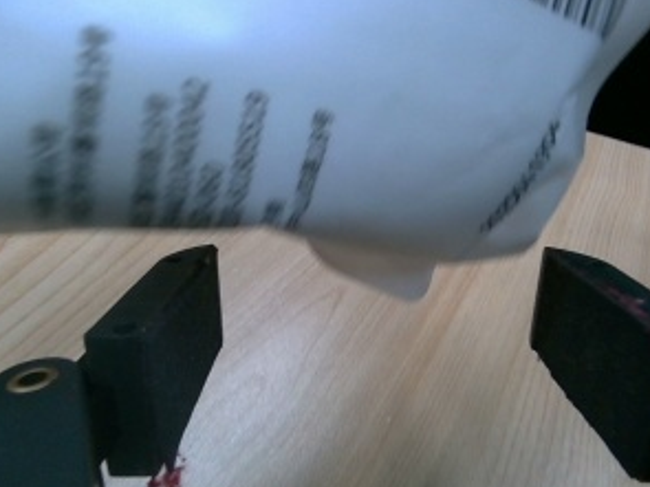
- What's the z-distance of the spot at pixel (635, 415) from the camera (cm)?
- ~6.8 cm.
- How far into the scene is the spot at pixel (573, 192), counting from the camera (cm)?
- ~25.9 cm.
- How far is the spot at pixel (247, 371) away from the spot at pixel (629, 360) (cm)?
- ~11.0 cm.
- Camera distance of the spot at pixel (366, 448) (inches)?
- ~5.3 in.
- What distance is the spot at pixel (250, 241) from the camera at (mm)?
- ~203 mm.
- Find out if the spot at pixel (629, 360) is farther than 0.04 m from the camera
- Yes.
